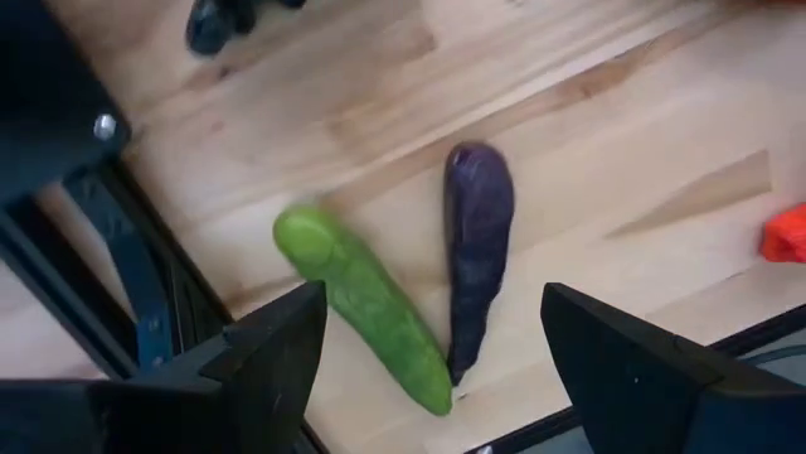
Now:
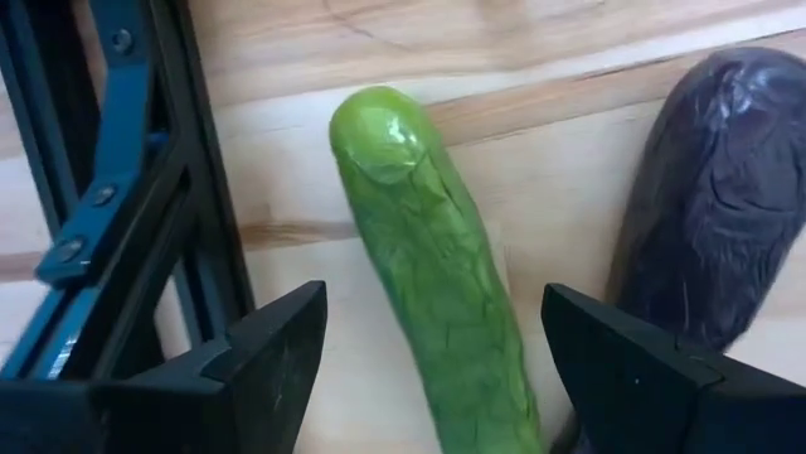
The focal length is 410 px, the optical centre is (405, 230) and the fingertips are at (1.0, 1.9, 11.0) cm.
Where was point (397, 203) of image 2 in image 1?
[328, 271]
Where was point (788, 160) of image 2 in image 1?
[495, 197]
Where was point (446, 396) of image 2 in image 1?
[384, 350]
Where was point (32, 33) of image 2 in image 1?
[13, 222]
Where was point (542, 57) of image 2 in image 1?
[376, 154]
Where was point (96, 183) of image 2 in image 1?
[142, 319]
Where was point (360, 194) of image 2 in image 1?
[308, 273]
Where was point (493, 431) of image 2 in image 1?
[412, 357]
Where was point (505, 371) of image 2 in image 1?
[409, 327]
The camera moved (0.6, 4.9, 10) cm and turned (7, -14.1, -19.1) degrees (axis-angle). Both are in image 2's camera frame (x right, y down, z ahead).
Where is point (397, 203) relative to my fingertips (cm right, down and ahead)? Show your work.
Same point in image 1: (328, 271)
Lens distortion: small
With the camera's turn undone = (328, 271) rotated by (-7, 14.1, 19.1) degrees = (410, 310)
Shift in y = 310 - 203 = 107 px
Pixels from centre = 310 - 230 = 80 px
Depth = (focal length * move down - pixels from centre * move ahead) / shift = (410 * 4.9 - 80 * 10) / 107 = (2009 - 800) / 107 = 1209 / 107 = 11.3 cm
Right of the camera = (x - centre x) * depth / focal length = (397 - 405) * 11.3 / 410 = -0.2 cm
Down from the camera = (y - centre y) * depth / focal length = (203 - 230) * 11.3 / 410 = -0.7 cm
Offset = (right, down, depth) - fingertips = (-0.2, -0.7, 11.3) - (1.0, 1.9, 11.0) = (-1.2, -2.6, 0.3) cm
Is that point where the fingertips would close? no
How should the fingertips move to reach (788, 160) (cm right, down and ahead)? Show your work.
Same point in image 1: (495, 197)
Lens distortion: small
With the camera's turn undone = (495, 197) rotated by (-7, 14.1, 19.1) degrees = (606, 298)
Shift in x = 606 - 788 = -182 px
Pixels from centre = 606 - 405 = 201 px
Depth = (focal length * move right - pixels from centre * move ahead) / shift = (410 * 0.6 - 201 * 10) / (-182) = (246 - 2010) / (-182) = -1764 / (-182) = 9.7 cm
Right of the camera ~ 9.2 cm
Down from the camera ~ -1.7 cm
Offset = (right, down, depth) - fingertips = (9.2, -1.7, 9.7) - (1.0, 1.9, 11.0) = (8.2, -3.6, -1.3) cm
Is that point where the fingertips would close? no
